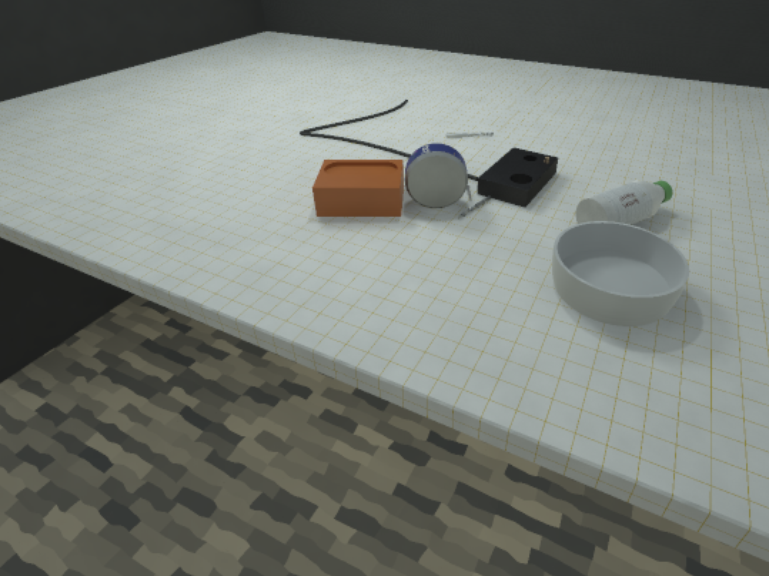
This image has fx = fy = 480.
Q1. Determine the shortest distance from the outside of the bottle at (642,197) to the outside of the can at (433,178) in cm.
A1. 14

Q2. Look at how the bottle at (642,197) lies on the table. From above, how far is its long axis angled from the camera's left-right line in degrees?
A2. 27

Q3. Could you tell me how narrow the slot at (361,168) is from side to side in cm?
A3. 4

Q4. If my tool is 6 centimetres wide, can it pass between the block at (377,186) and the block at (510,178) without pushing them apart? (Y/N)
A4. Y

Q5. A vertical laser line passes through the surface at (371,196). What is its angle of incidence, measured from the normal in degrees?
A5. 90

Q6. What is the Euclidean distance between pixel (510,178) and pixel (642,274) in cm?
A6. 23

